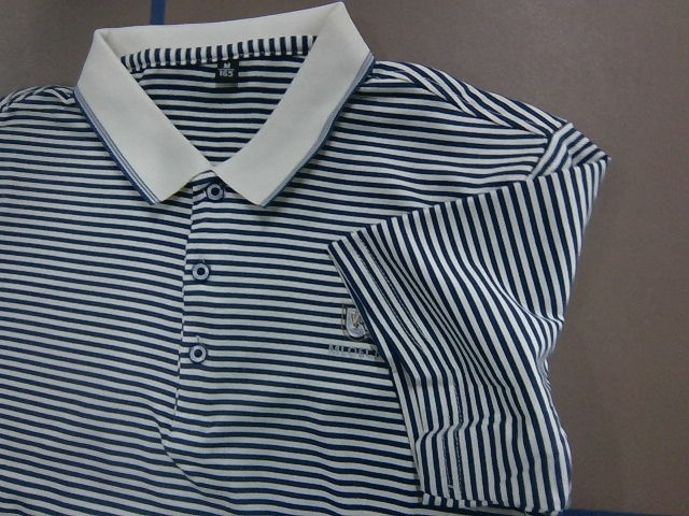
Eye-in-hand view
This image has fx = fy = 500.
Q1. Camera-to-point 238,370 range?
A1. 12 inches

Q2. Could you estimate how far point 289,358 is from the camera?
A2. 11 inches

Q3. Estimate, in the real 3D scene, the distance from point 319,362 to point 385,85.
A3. 7 inches

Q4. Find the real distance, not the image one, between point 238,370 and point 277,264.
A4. 3 inches

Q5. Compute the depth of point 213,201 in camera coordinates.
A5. 12 inches

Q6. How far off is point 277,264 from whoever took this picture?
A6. 12 inches

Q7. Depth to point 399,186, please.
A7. 11 inches

